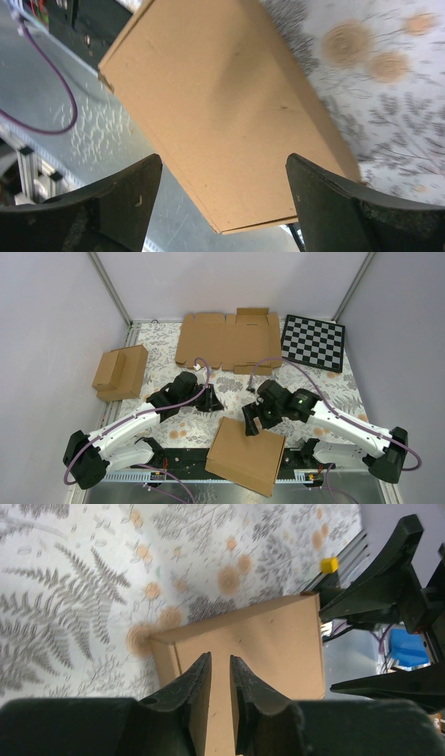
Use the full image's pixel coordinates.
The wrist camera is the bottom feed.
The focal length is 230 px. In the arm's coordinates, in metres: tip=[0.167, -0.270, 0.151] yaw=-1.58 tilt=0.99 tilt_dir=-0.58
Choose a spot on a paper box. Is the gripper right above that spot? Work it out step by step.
Paper box: at (263, 636)
Spot straight below the gripper: (143, 640)
Offset right in the image ≈ 0.130 m
Offset up in the image ≈ 0.001 m
Image right, in the arm's axes = (cos(yaw), sin(yaw)) = (cos(-1.58), sin(-1.58)) = (-0.009, -1.000)
Image up, in the arm's axes = (-sin(yaw), cos(yaw)) = (1.000, -0.009)
Move = offset right × image right + offset up × image up = 0.130 × (-0.009, -1.000) + 0.001 × (1.000, -0.009) = (0.000, -0.130) m
Target = tip + move = (0.167, -0.270) + (0.000, -0.130) = (0.167, -0.400) m
Length of the move = √(0.000² + (-0.130)²) = 0.130 m
Lined up (within 0.02 m)? 0.130 ≥ 0.02, so no
